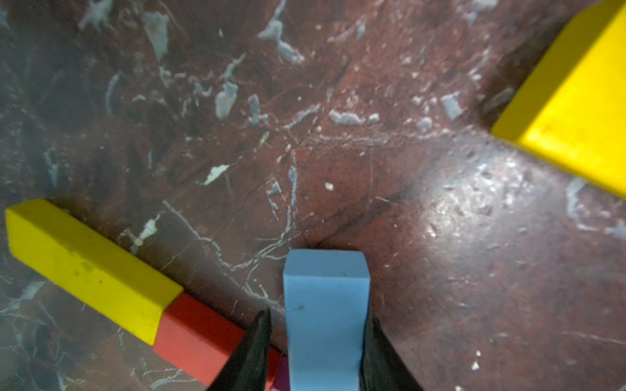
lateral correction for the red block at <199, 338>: Left
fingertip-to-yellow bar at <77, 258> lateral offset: 112 millimeters left
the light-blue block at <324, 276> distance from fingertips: 34 millimeters
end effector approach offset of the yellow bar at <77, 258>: 18 millimeters
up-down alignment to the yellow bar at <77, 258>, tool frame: 16 millimeters up
